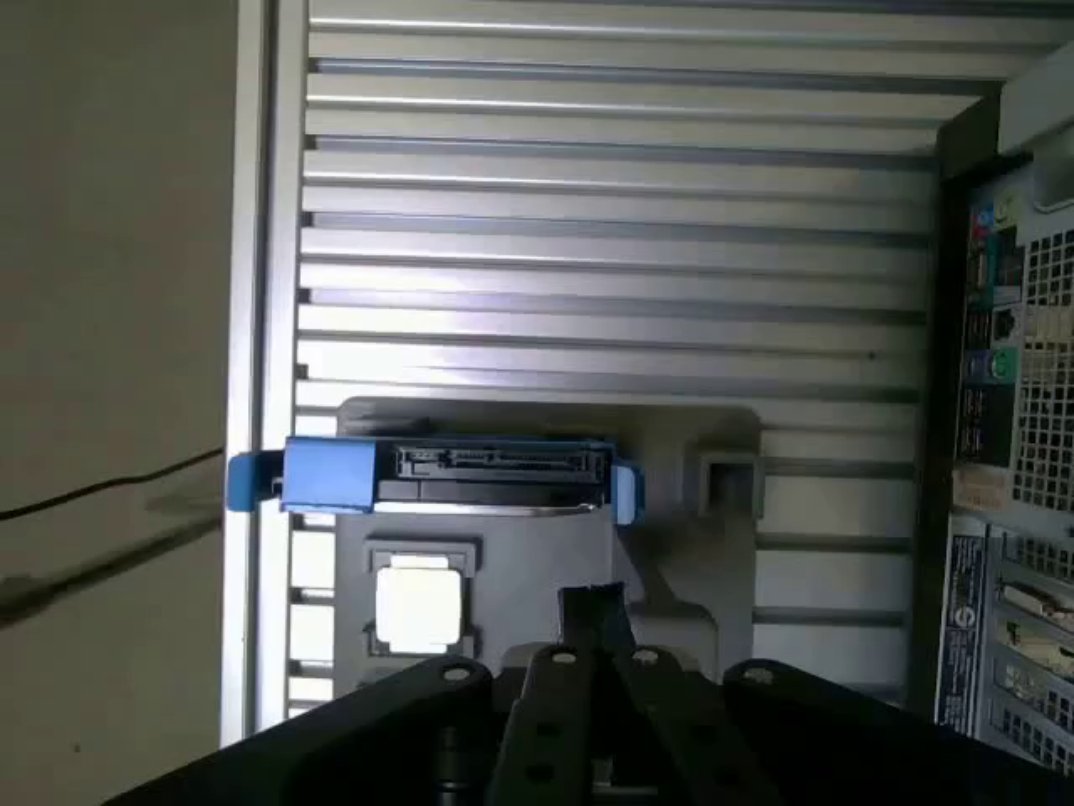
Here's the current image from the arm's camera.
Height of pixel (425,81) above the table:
0.0 centimeters
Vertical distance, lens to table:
34.5 centimeters
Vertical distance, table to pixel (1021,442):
6.3 centimeters
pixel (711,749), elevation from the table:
26.4 centimeters
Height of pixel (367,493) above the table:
15.8 centimeters
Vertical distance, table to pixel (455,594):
1.5 centimeters
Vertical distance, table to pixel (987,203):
3.3 centimeters
